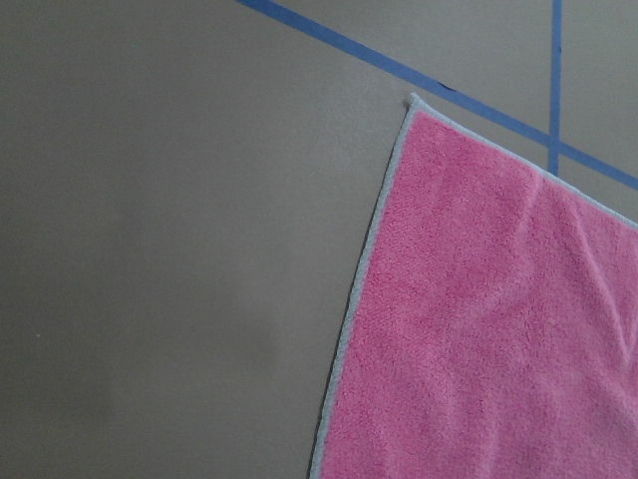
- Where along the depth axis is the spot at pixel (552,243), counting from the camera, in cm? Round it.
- Around 31 cm
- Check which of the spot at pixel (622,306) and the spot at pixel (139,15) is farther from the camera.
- The spot at pixel (622,306)
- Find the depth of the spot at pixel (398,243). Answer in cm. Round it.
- Around 26 cm
